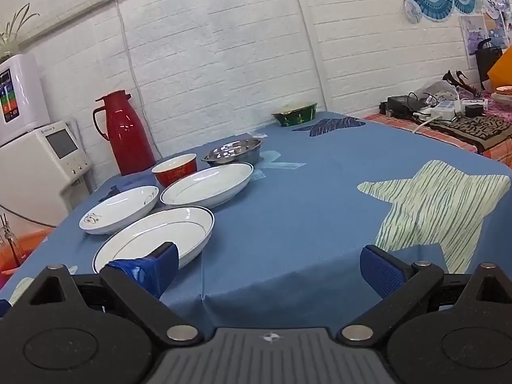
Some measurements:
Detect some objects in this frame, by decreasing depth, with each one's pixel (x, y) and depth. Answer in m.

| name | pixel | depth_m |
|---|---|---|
| green bowl | [292, 117] | 0.982 |
| red thermos jug | [126, 135] | 0.939 |
| stainless steel bowl | [247, 151] | 0.608 |
| red and white bowl | [168, 171] | 0.601 |
| white plate | [211, 187] | 0.566 |
| white plate | [115, 213] | 0.566 |
| white plate | [190, 228] | 0.406 |

